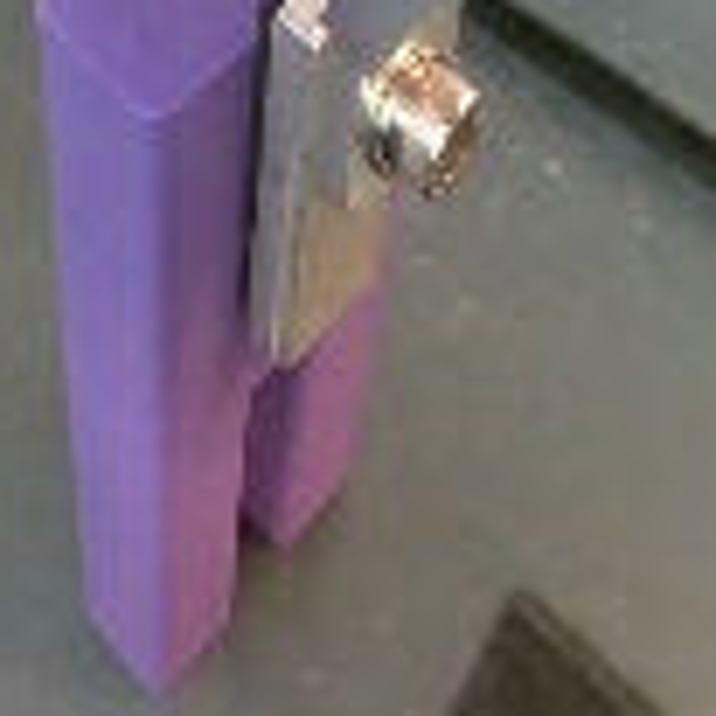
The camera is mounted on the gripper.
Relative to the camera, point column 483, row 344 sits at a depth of 23.4 cm.
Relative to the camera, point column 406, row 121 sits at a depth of 12.4 cm.
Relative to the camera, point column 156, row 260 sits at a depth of 13.3 cm.
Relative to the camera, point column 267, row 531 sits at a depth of 20.3 cm.
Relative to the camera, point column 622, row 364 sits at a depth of 23.6 cm.
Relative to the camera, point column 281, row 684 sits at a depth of 19.0 cm.
